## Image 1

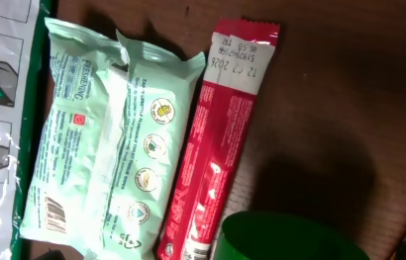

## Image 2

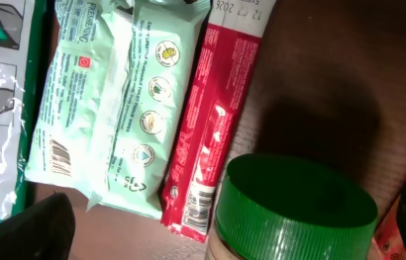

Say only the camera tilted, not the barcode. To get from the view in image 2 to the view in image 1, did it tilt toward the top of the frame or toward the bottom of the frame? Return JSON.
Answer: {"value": "toward the top of the frame"}
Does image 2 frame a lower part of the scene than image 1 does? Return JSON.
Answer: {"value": "yes"}
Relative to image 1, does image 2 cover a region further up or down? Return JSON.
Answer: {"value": "down"}
